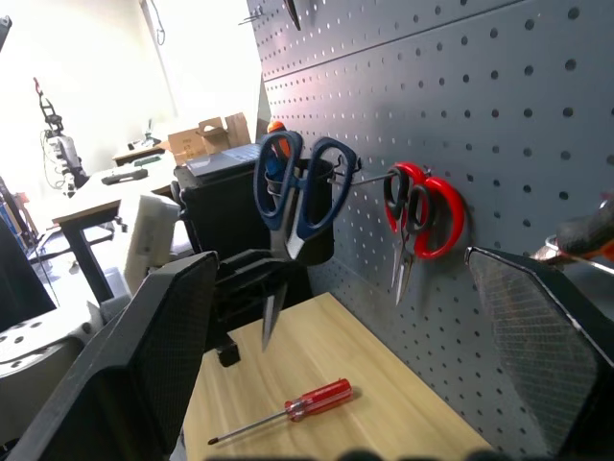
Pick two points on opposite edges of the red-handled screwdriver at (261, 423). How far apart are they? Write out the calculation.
Actual size ≈ 17.5 cm
Endpoints: (212, 444), (351, 387)
Apparent size = sqrt((351 - 212)^2 + (444 - 387)^2) = 150 px
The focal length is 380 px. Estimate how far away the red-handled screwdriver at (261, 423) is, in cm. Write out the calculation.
Distance = focal length * actual size / apparent size = 380 * 17.5 / 150 = 44.3 cm
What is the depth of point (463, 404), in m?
0.390
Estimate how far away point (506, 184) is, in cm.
24.8
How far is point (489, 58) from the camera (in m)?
0.232
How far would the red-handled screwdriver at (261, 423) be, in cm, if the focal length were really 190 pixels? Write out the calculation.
Distance = focal length * actual size / apparent size = 190 * 17.5 / 150 = 22.2 cm
